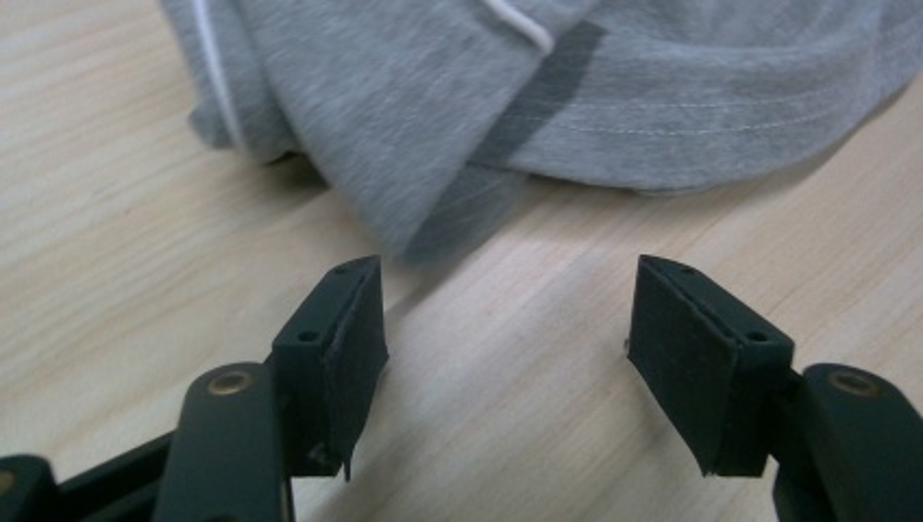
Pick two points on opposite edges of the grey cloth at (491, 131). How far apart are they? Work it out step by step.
Physical size ≈ 17.9 cm
Edges: (199, 131), (847, 131)
Size in pixels = 847 - 199 = 648 px
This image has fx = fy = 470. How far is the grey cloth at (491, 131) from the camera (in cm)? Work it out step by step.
Depth = focal length * physical size / size in pixels = 470 * 17.9 / 648 = 13.0 cm
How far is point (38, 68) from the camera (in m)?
0.15
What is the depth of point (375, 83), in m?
0.10
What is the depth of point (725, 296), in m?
0.08
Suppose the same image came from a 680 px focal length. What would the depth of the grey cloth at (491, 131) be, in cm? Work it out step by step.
Depth = focal length * physical size / size in pixels = 680 * 17.9 / 648 = 18.8 cm
